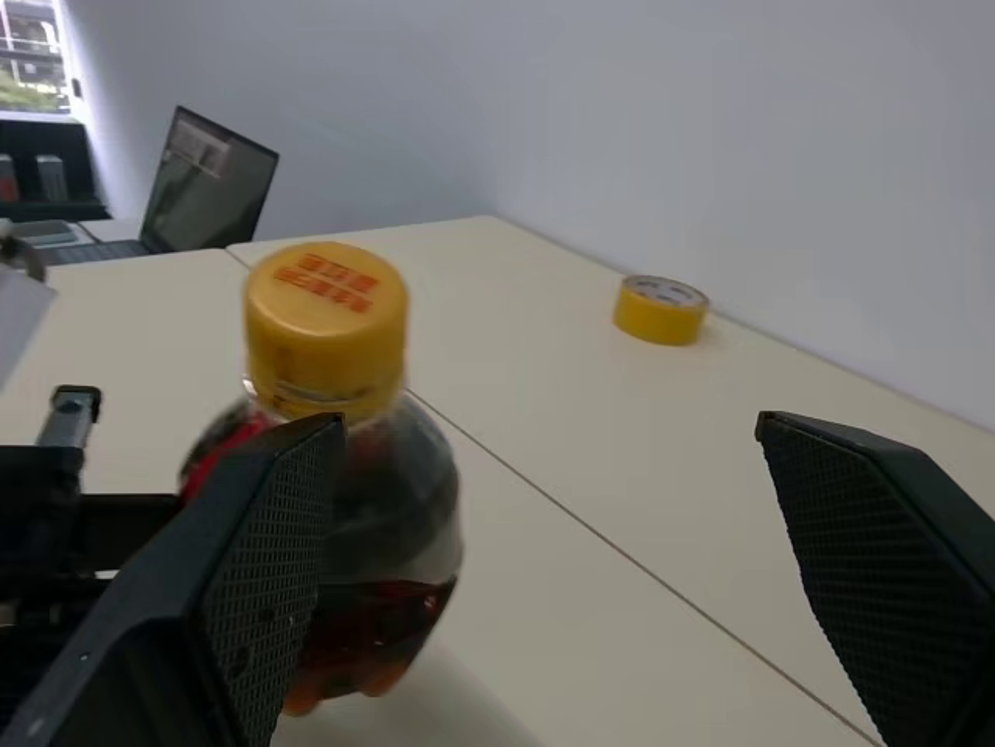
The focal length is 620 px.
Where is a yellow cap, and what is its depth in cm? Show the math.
Position in the image: (327, 304)
Edge pixels: (246, 333), (404, 333)
Span in pixels = 404 - 246 = 158 px
True span ≈ 2.7 cm
Depth = focal length × true span / span in pixels = 620 × 2.7 / 158 = 10.6 cm
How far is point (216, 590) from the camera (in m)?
0.061
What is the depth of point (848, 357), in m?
0.584
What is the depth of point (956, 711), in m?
0.062
